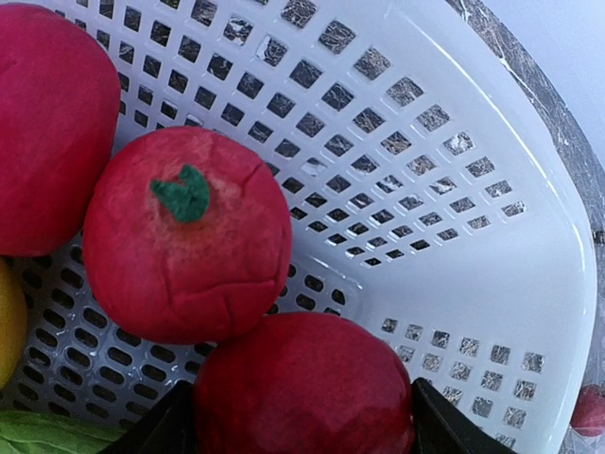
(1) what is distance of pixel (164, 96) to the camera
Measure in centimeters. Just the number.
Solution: 9.4
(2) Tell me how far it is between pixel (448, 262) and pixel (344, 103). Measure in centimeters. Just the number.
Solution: 7.5
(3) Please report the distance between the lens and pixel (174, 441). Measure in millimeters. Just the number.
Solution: 62
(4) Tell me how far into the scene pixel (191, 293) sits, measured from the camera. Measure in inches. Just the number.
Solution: 2.6
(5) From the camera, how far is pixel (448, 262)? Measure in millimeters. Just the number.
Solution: 117
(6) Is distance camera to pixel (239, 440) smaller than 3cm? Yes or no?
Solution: No.
